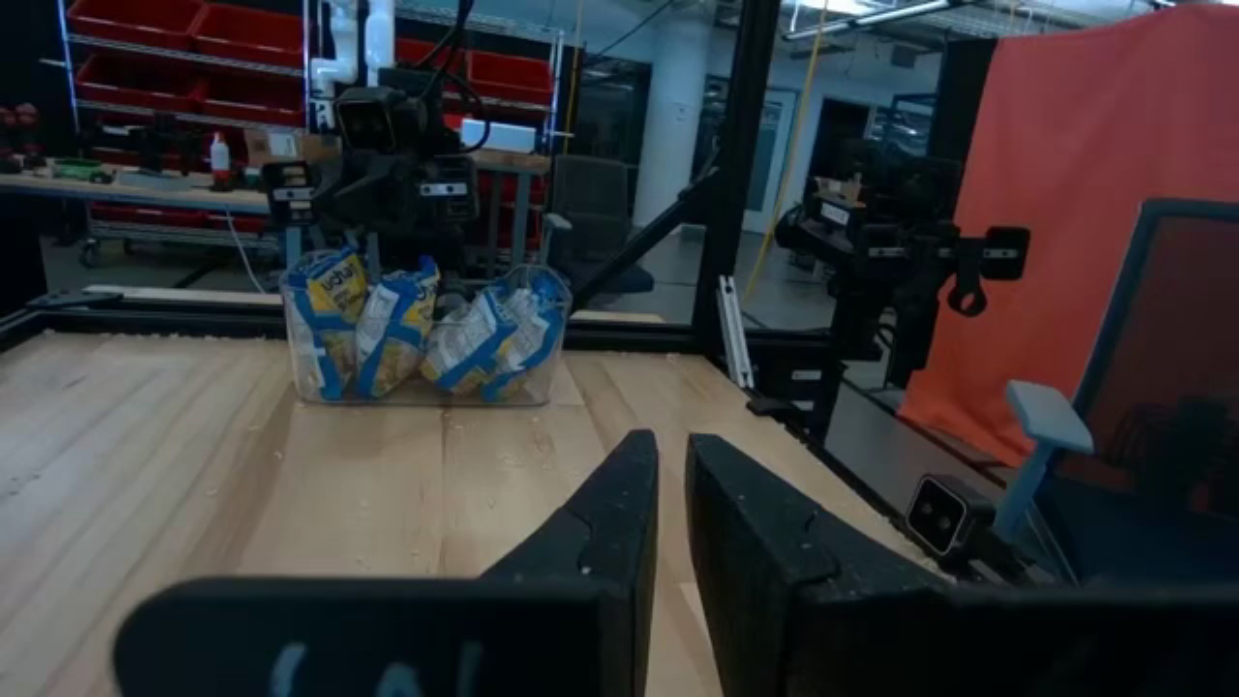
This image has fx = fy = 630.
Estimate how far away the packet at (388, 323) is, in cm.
51.9
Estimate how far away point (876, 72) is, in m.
4.725
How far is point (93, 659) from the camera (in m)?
0.284
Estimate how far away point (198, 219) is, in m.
3.557
